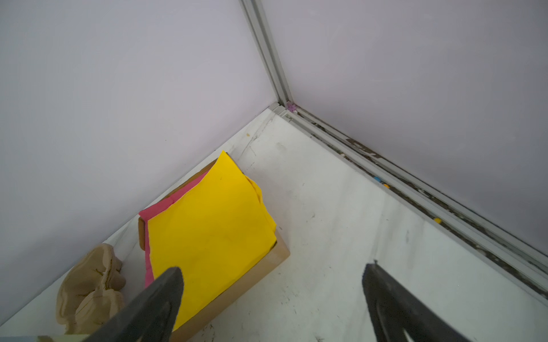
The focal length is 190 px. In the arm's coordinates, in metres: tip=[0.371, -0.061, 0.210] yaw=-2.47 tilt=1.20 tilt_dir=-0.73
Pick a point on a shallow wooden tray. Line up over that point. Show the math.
Shallow wooden tray: at (267, 266)
Spot straight below the gripper: (331, 311)
Error right in the image ≈ -0.073 m
Error up in the image ≈ 0.048 m
Image right, in the arm's axes = (cos(yaw), sin(yaw)) = (cos(-2.47), sin(-2.47)) = (-0.783, -0.622)
Image up, in the arm's axes = (-sin(yaw), cos(yaw)) = (0.622, -0.783)
Move = error right · image right + error up · image up = -0.073 · (-0.783, -0.622) + 0.048 · (0.622, -0.783) = (0.087, 0.008) m
New position = tip + move = (0.371, -0.061) + (0.087, 0.008) = (0.458, -0.053) m
Length of the move = √(0.087² + 0.008²) = 0.087 m
Lined up before the move (within 0.02 m)? 0.087 ≥ 0.02, so no
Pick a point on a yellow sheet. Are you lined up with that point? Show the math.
Yellow sheet: at (210, 234)
Spot straight below the gripper: (331, 311)
Error right in the image ≈ -0.158 m
Error up in the image ≈ 0.095 m
Image right, in the arm's axes = (cos(yaw), sin(yaw)) = (cos(-2.47), sin(-2.47)) = (-0.783, -0.622)
Image up, in the arm's axes = (-sin(yaw), cos(yaw)) = (0.622, -0.783)
Move = error right · image right + error up · image up = -0.158 · (-0.783, -0.622) + 0.095 · (0.622, -0.783) = (0.183, 0.024) m
New position = tip + move = (0.371, -0.061) + (0.183, 0.024) = (0.554, -0.037) m
Length of the move = √(0.183² + 0.024²) = 0.185 m
Lined up (within 0.02 m)? 0.185 ≥ 0.02, so no
